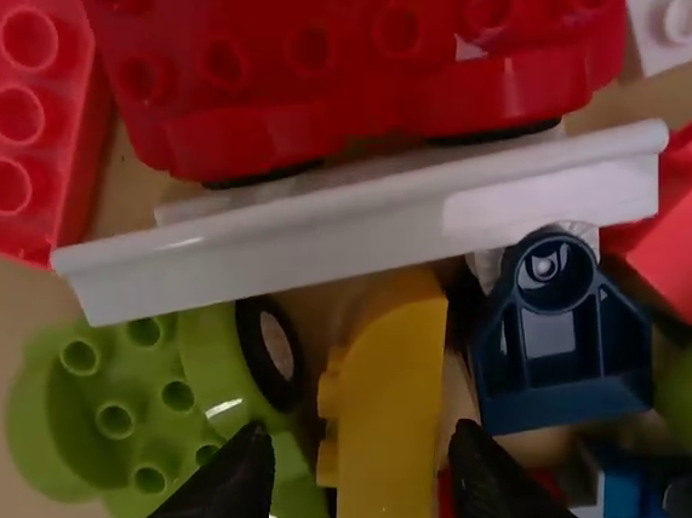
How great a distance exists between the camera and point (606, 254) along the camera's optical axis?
0.289ft

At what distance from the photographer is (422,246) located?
0.078m

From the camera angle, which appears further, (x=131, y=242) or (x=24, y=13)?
(x=24, y=13)

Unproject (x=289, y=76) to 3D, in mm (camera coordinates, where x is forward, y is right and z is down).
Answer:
(86, -10, -33)

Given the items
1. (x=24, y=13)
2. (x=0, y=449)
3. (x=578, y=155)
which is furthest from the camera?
(x=0, y=449)

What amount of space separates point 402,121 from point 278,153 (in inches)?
0.90

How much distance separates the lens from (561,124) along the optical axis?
8.2 centimetres

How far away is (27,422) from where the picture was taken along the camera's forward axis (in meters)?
0.104

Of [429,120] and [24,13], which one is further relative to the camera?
[24,13]

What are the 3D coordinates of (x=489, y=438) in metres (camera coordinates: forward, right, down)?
(0.080, 0.025, 0.031)

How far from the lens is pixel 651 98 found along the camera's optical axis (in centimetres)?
10.7

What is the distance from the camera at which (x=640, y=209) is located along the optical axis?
73 mm

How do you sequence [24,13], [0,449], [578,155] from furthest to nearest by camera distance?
1. [0,449]
2. [24,13]
3. [578,155]

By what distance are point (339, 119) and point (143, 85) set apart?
0.038 metres

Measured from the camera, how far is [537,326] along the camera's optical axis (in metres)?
0.085

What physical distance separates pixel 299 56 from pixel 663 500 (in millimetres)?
117

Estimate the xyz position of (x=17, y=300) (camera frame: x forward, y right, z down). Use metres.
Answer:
(0.129, -0.089, 0.011)

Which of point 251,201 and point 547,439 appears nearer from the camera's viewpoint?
point 251,201

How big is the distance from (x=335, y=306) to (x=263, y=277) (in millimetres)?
40

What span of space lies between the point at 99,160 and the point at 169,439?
2.77 inches

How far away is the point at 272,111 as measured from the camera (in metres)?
0.083

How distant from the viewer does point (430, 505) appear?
0.092 m

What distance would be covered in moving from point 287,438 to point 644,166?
0.083 meters
